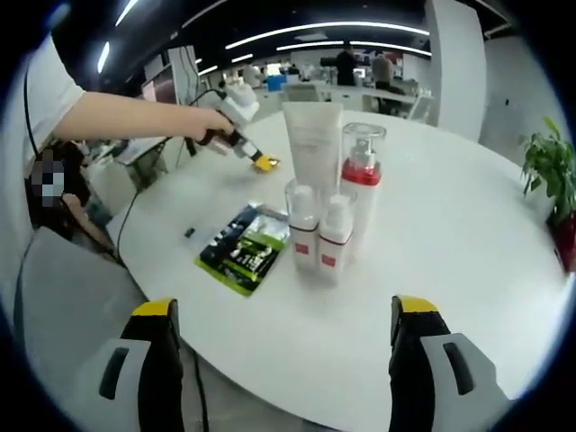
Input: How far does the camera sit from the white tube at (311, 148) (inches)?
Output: about 7.0 inches
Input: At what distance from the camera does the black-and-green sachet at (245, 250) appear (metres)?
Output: about 0.274 metres
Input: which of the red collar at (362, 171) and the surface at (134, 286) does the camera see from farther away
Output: the surface at (134, 286)
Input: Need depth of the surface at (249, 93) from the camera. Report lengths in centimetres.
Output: about 30.4 centimetres
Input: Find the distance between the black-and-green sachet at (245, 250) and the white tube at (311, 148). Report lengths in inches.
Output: about 6.8 inches
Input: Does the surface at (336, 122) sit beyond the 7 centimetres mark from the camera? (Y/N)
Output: Y
